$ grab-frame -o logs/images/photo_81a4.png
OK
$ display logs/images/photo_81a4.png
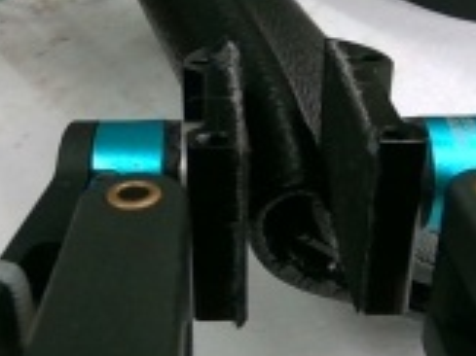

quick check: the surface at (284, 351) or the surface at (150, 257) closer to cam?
the surface at (150, 257)
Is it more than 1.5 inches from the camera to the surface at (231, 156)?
yes
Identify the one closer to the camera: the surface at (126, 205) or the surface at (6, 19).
the surface at (126, 205)
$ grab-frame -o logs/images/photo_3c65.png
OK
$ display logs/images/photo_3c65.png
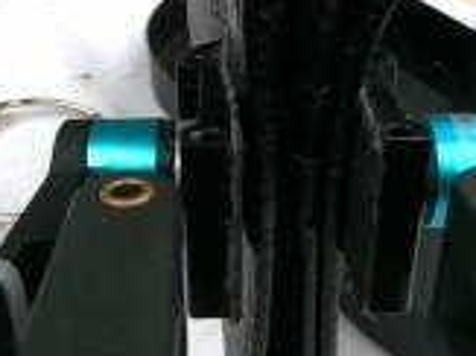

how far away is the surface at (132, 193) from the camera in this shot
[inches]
3.0 inches
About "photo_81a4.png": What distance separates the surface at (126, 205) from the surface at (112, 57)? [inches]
7.6 inches
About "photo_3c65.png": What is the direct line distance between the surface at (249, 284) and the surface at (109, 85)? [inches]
10.6 inches
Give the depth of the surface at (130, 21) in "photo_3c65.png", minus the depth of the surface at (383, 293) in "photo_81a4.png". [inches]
12.1 inches
